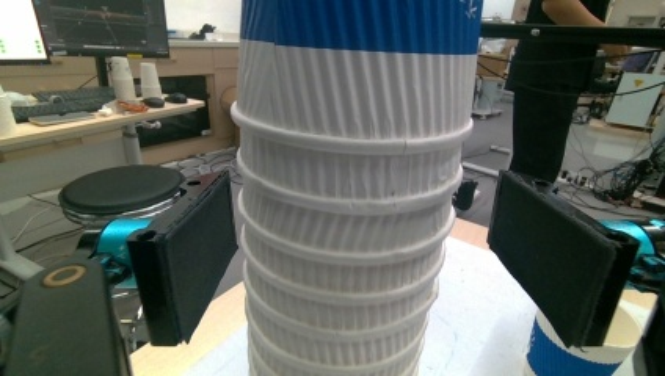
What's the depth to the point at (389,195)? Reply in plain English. From the viewpoint of this photo, the point at (389,195) is 8.0 cm away.
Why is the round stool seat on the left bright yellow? The round stool seat isn't yellow; it's black.
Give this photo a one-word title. Stacked
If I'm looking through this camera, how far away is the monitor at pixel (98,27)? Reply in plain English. Seen from the camera, the monitor at pixel (98,27) lies at a depth of 142.0 cm.
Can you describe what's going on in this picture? A tall stack of ribbed white paper cups, with a blue band near the top, stands between the two black pads of a gripper. Behind it is a cluttered workspace with desks, screens, a stool and a tangle of cables. Someone in dark clothes is standing in the background on the right.
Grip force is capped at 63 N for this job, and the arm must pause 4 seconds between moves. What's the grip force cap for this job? 63 N
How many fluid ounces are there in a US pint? There are 16 US fluid ounces in a US pint.
